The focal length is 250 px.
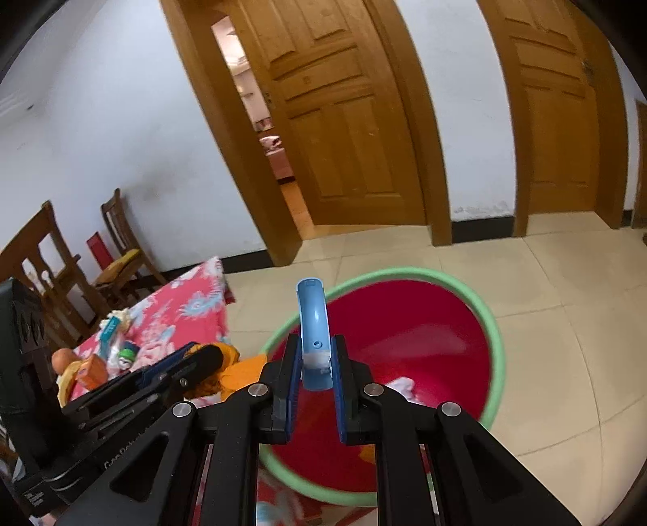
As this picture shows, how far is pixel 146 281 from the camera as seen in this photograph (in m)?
1.84

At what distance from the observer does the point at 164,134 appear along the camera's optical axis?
1024mm

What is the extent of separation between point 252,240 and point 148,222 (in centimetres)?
86.5

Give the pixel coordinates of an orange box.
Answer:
[91, 370]

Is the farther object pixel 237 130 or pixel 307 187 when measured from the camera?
pixel 307 187

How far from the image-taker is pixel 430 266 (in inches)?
41.58

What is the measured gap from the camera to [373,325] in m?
0.32

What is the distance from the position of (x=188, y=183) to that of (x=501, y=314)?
163.8 cm

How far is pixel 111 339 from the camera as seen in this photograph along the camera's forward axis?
28.8cm

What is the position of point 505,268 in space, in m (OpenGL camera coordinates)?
(0.821, 0.035, -0.863)

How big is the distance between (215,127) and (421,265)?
1.18 m

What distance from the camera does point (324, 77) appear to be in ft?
3.23

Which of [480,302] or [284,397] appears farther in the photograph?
[480,302]

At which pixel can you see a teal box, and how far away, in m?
(109, 330), 0.290 m

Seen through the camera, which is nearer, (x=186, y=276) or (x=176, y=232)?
(x=186, y=276)

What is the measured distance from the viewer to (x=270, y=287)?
4.401ft

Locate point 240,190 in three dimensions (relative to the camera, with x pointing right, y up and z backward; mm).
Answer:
(-396, 442, -1192)

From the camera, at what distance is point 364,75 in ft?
2.93

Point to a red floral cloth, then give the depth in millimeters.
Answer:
(182, 308), 364 millimeters

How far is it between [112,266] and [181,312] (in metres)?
1.66
